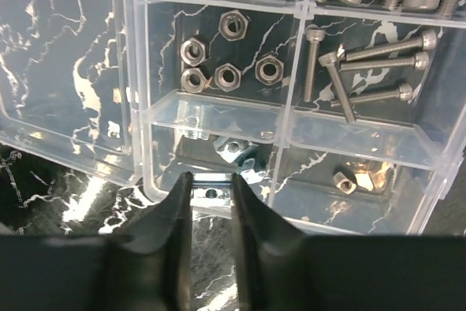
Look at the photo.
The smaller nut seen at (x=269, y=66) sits 62 mm from the gripper's fingertips.
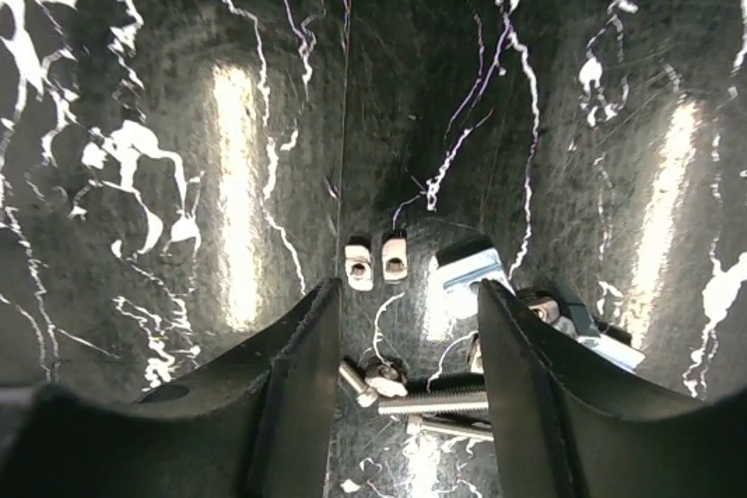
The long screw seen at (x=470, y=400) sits 64 mm from the gripper's fingertips.
